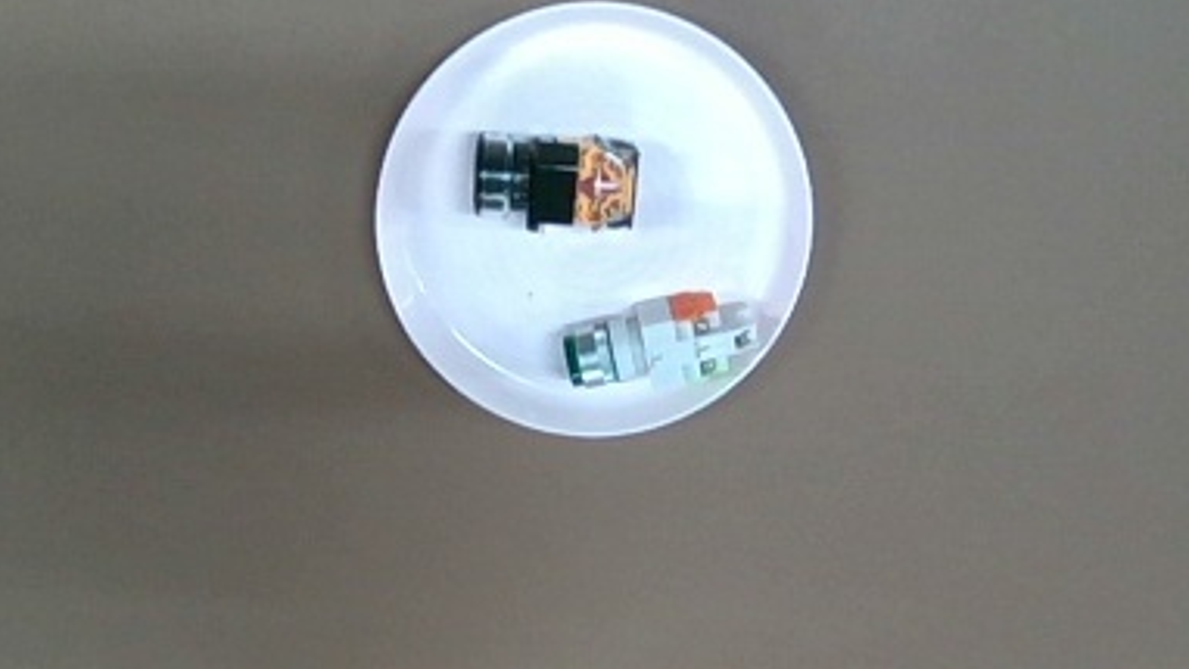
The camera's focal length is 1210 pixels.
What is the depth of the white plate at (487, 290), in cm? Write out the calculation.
Actual size: about 18.5 cm
Edges: (378, 219), (810, 219)
Size in pixels = 810 - 378 = 432 px
Depth = focal length * actual size / size in pixels = 1210 * 18.5 / 432 = 51.8 cm
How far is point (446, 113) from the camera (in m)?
0.50
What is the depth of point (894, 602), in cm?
60.7
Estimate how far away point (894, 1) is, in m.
0.49
